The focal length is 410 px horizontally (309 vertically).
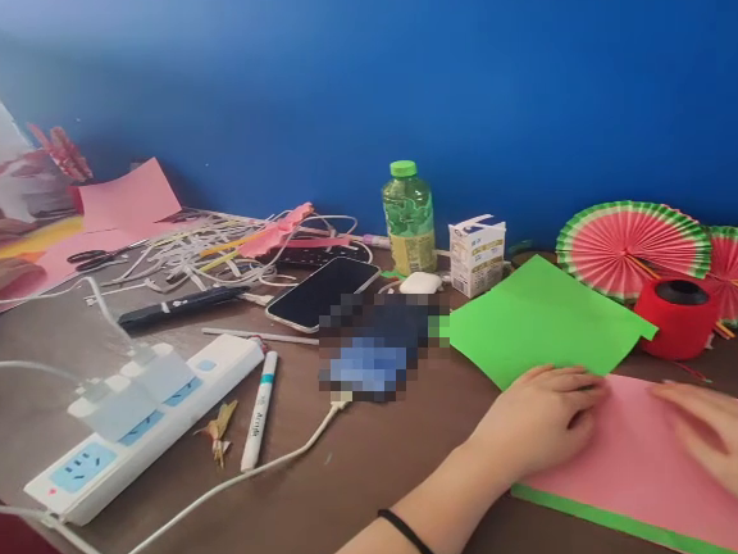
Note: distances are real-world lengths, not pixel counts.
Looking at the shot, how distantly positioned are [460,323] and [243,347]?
228 mm

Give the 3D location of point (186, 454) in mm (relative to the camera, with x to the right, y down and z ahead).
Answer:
(-149, 192, 417)

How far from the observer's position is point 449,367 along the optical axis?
0.449 m

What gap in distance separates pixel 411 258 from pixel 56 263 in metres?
0.603

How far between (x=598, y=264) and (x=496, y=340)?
0.161 meters

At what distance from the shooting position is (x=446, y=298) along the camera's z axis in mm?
550

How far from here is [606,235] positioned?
41.9 centimetres

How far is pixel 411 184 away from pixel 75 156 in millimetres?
706

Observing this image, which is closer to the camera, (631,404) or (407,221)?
(631,404)

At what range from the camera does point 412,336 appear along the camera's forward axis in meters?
0.498

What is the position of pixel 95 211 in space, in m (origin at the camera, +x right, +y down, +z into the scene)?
(-0.534, -0.180, 0.855)

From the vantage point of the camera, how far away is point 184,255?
2.296 feet

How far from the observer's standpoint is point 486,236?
0.443 m

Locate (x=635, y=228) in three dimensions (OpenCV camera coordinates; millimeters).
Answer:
(282, -66, 398)

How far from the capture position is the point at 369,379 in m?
0.431

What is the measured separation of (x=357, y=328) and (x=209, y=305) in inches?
8.07

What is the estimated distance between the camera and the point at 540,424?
1.084 feet

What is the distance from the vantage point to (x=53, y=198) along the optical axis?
94.1cm

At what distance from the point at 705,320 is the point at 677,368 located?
0.068 m
